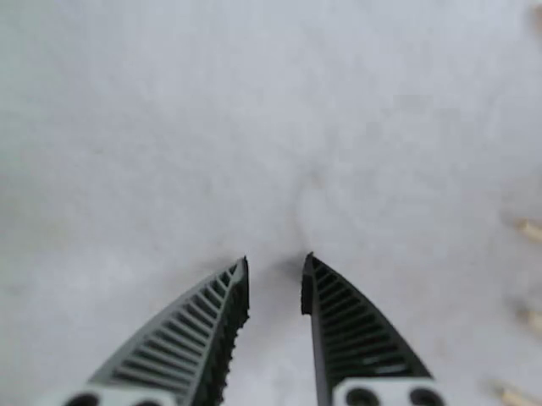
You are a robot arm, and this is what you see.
Of the spot at (87, 19) and the spot at (395, 292), which is a longer way from the camera? -> spot at (395, 292)
Report the depth value at the spot at (477, 198). Answer in millimeters. -> 121
Could you work out the distance between the spot at (477, 198) and the spot at (229, 145), in millimeters? -> 80
Taking depth into account, what's the distance between the spot at (58, 180) and the spot at (445, 343), in millimeters? -> 141
Give an estimate of the distance between the spot at (353, 175) and the spot at (87, 19). Answer in millimeters. -> 90
From the camera, how far is the spot at (353, 175), in millimeters? -> 120
